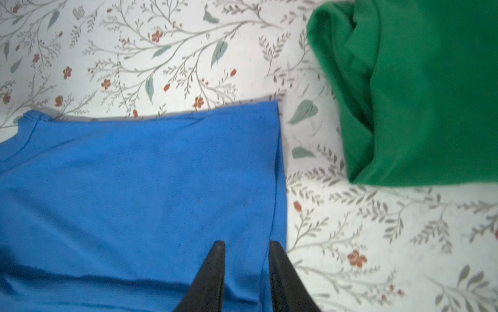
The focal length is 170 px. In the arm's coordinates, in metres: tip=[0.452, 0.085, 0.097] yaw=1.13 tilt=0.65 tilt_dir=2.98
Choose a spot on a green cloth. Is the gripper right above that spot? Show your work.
Green cloth: pixel (407, 56)
Spot straight below the gripper: (262, 219)
Offset right in the image ≈ 0.121 m
Offset up in the image ≈ 0.125 m
Image right, in the arm's axes = (cos(yaw), sin(yaw)) = (cos(1.13), sin(1.13)) = (0.427, 0.904)
Image up, in the arm's axes = (-sin(yaw), cos(yaw)) = (-0.904, 0.427)
Move = offset right · image right + offset up · image up = 0.121 · (0.427, 0.904) + 0.125 · (-0.904, 0.427) = (-0.061, 0.163) m
New position = tip + move = (0.452, 0.085) + (-0.061, 0.163) = (0.391, 0.248) m
Length of the move = √((-0.061)² + 0.163²) = 0.174 m
Lined up (within 0.02 m)? 0.174 ≥ 0.02, so no
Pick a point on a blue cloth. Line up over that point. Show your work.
Blue cloth: pixel (122, 197)
Spot straight below the gripper: (262, 219)
Offset right in the image ≈ -0.168 m
Offset up in the image ≈ 0.017 m
Image right, in the arm's axes = (cos(yaw), sin(yaw)) = (cos(1.13), sin(1.13)) = (0.427, 0.904)
Image up, in the arm's axes = (-sin(yaw), cos(yaw)) = (-0.904, 0.427)
Move = offset right · image right + offset up · image up = -0.168 · (0.427, 0.904) + 0.017 · (-0.904, 0.427) = (-0.087, -0.145) m
New position = tip + move = (0.452, 0.085) + (-0.087, -0.145) = (0.365, -0.060) m
Length of the move = √((-0.087)² + (-0.145)²) = 0.169 m
Lined up before the move (within 0.02 m)? 0.169 ≥ 0.02, so no
